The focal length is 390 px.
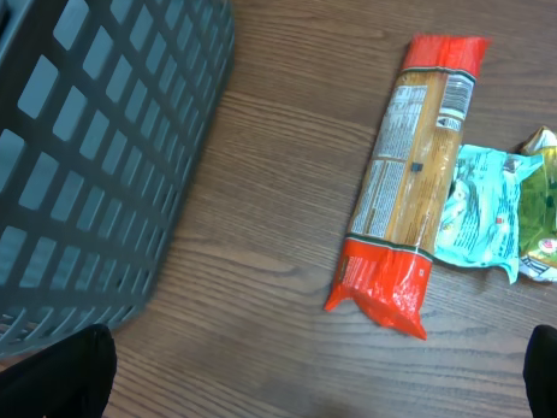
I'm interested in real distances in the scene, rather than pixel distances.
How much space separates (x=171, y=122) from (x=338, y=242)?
183mm

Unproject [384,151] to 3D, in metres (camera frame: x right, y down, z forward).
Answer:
(0.100, -0.054, 0.361)

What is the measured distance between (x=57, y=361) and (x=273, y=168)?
334 mm

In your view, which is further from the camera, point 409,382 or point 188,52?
point 409,382

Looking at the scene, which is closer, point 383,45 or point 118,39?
point 118,39

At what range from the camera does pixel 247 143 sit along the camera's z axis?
0.416 meters

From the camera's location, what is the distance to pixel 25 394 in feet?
0.237

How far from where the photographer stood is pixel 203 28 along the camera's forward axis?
321mm

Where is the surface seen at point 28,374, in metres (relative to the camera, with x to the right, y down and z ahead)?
(-0.045, 0.030, 0.074)

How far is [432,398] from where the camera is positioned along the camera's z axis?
1.055 feet

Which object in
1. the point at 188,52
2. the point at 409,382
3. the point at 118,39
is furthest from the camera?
the point at 409,382

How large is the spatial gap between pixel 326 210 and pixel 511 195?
0.166 m

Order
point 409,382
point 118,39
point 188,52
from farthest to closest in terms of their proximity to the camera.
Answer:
point 409,382 > point 188,52 > point 118,39

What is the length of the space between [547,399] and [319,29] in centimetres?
44.7

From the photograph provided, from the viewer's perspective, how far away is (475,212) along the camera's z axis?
0.329 metres

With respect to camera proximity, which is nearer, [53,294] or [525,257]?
[53,294]

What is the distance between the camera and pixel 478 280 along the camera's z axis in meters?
0.343

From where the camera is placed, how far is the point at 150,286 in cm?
35.7

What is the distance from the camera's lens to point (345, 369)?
339 mm

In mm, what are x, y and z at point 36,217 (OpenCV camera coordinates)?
(-114, 4, 194)

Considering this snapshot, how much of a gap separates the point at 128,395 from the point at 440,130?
36.9 centimetres

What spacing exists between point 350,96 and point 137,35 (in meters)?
0.242

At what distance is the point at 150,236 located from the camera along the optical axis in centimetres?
32.4
